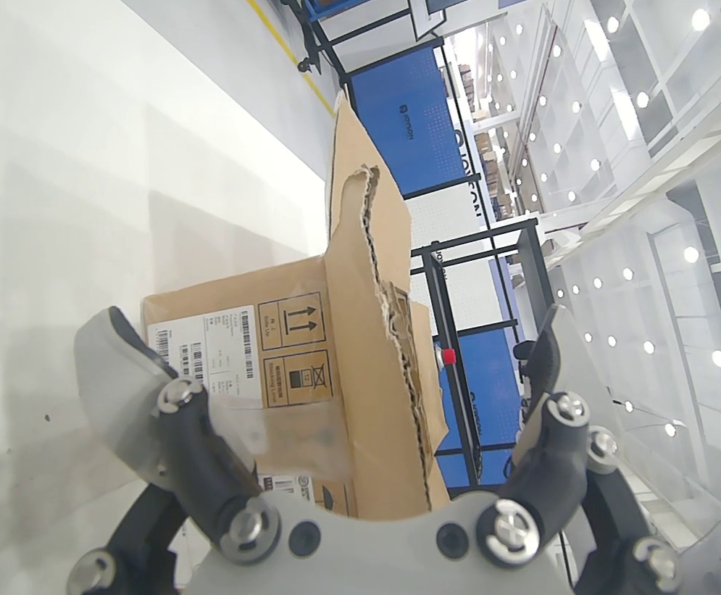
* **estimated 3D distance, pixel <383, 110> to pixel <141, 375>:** 4.055m
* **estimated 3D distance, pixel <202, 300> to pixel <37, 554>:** 0.169m
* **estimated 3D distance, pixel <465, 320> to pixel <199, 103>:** 3.176m
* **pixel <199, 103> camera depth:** 0.389m
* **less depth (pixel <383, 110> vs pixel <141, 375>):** Pixel <141, 375>
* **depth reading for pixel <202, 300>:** 0.250m
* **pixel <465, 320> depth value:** 3.299m
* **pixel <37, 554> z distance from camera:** 0.180m
